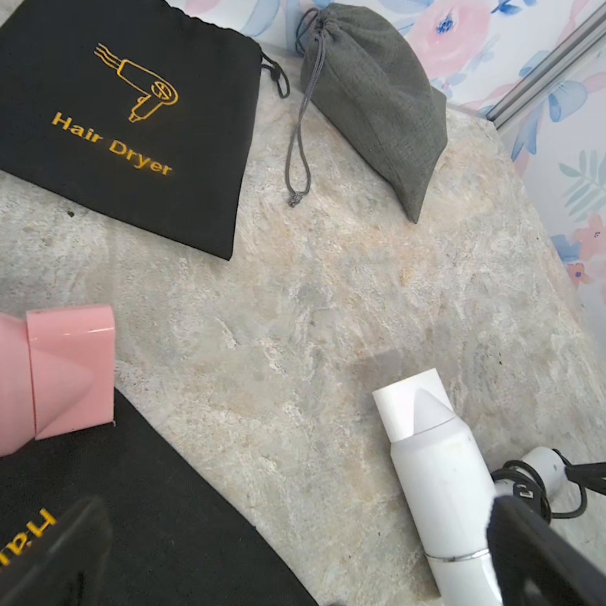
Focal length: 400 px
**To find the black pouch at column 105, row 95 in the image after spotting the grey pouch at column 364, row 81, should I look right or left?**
left

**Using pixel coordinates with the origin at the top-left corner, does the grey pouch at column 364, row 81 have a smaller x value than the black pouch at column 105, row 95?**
no

